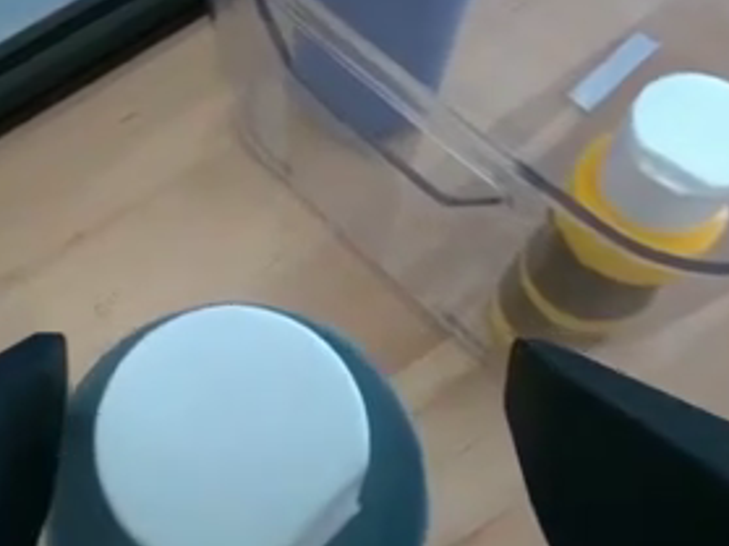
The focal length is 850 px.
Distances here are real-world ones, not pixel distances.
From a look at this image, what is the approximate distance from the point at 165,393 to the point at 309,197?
192 mm

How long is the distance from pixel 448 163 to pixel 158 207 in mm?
118

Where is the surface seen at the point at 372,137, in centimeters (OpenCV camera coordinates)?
(0.1, -3.2, 20.2)

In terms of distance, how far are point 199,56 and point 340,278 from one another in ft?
0.323

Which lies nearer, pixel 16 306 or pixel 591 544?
pixel 591 544

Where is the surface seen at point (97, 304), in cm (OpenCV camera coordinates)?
(-8.3, 1.0, 25.4)

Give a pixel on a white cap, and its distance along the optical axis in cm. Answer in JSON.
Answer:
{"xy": [233, 458], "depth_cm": 8.3}

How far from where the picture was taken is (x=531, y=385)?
0.336 ft

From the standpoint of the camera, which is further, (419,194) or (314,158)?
(314,158)

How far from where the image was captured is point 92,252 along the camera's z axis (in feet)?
0.857

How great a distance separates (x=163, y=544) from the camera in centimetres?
7.9

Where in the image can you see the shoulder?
(61, 529)

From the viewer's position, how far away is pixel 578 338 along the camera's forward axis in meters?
0.238

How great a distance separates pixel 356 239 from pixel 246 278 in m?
0.037

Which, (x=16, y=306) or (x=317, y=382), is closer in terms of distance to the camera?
(x=317, y=382)

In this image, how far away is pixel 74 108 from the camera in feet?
0.923

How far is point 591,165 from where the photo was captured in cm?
20.1

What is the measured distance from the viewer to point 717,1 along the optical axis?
333 mm

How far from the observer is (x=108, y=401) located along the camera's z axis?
83 millimetres
